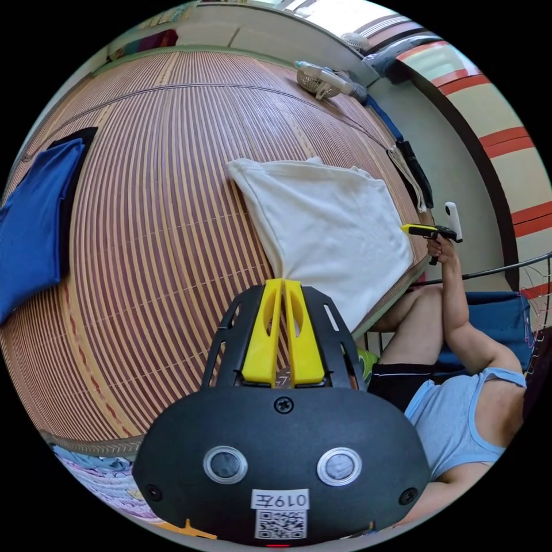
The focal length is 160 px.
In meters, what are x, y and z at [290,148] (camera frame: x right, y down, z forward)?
(0.027, -0.307, 0.299)

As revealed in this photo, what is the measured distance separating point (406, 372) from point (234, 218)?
0.76 metres

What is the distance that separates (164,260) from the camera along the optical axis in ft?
0.58

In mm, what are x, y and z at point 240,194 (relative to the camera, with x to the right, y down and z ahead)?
(-62, -141, 236)

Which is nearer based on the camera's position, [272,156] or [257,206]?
[257,206]

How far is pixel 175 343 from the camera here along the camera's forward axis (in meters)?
0.17

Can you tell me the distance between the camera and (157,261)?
172mm

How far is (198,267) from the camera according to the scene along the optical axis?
201 millimetres

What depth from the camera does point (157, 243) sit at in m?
0.17

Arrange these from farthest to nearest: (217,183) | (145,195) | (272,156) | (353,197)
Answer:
(353,197), (272,156), (217,183), (145,195)

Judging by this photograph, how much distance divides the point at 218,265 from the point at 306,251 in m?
0.15

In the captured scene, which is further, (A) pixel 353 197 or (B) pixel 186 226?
(A) pixel 353 197

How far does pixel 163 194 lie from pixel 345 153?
560 millimetres

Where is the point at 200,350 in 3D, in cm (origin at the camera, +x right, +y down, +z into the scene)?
(-10.4, 9.2, 18.8)

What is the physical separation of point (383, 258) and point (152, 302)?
55.9cm

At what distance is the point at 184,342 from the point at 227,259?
128mm

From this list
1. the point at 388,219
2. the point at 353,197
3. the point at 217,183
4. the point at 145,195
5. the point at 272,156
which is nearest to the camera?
the point at 145,195

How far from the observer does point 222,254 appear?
0.22 m

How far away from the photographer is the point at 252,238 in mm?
240

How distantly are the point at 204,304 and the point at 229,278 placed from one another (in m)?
0.05

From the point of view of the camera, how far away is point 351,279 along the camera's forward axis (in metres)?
0.34

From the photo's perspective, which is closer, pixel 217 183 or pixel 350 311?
pixel 217 183

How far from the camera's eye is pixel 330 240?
0.31 metres
